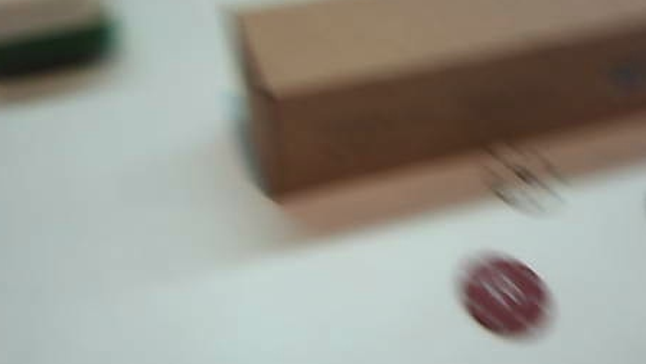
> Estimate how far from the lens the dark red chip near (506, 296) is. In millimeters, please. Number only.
293
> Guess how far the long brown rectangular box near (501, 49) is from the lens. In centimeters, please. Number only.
29.9
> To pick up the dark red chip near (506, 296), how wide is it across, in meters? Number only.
0.040
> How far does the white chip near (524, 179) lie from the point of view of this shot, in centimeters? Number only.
33.7
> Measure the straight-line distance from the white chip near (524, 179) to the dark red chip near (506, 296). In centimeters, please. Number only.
7.1
